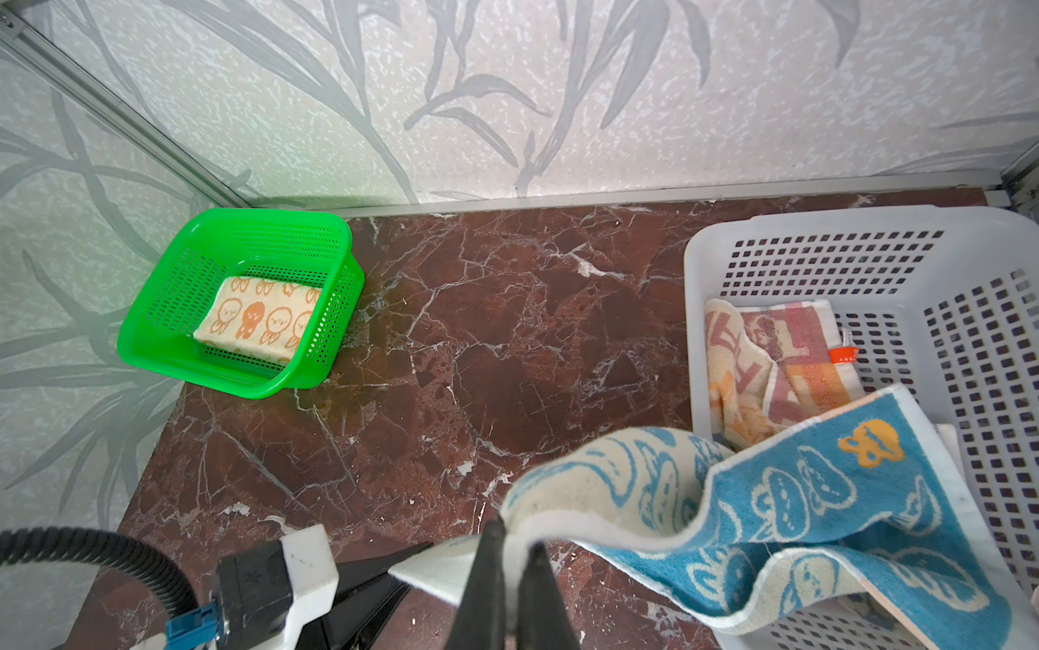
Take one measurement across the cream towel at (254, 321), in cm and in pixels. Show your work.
Real span ≈ 12.7 cm
Opposite edges: (246, 355), (265, 279)
Span in the image = √((265 - 246)² + (355 - 279)²) = 78 px
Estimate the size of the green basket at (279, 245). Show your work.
Real span ≈ 27.6 cm
Opposite edges: (217, 389), (270, 210)
Span in the image = √((270 - 217)² + (389 - 210)²) = 187 px
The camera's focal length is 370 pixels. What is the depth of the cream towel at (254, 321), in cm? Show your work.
Depth = focal length × real span / span in the image = 370 × 12.7 / 78 = 60.2 cm
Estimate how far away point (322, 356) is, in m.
0.529
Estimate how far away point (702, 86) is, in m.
0.417
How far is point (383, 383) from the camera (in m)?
0.530
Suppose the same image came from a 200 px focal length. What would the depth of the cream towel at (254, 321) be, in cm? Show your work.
Depth = focal length × real span / span in the image = 200 × 12.7 / 78 = 32.6 cm
